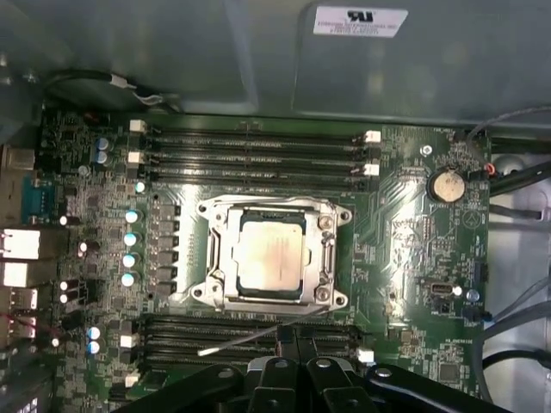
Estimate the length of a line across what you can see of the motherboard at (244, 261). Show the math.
Real size: about 28.6 cm
Edges: (57, 261), (485, 261)
Size in pixels = 485 - 57 = 428 px
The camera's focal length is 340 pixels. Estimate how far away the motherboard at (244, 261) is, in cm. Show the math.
Depth = focal length * real size / size in pixels = 340 * 28.6 / 428 = 22.7 cm
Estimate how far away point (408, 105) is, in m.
0.197
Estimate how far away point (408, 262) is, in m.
0.225
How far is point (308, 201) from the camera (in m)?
0.224
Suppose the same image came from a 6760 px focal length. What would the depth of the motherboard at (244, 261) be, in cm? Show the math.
Depth = focal length * real size / size in pixels = 6760 * 28.6 / 428 = 451.7 cm
